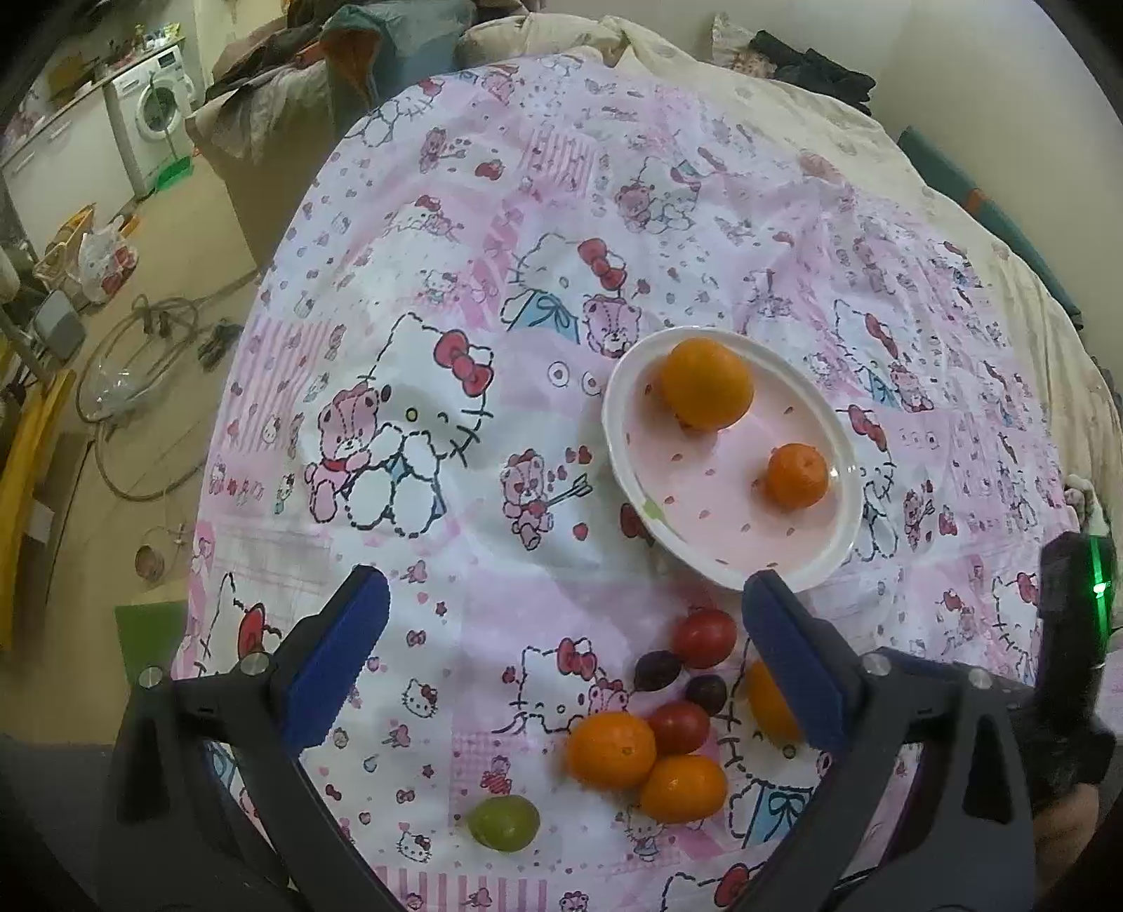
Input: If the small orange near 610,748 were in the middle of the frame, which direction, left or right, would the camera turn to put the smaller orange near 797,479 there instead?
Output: Right
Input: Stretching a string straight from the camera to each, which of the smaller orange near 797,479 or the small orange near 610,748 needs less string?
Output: The small orange
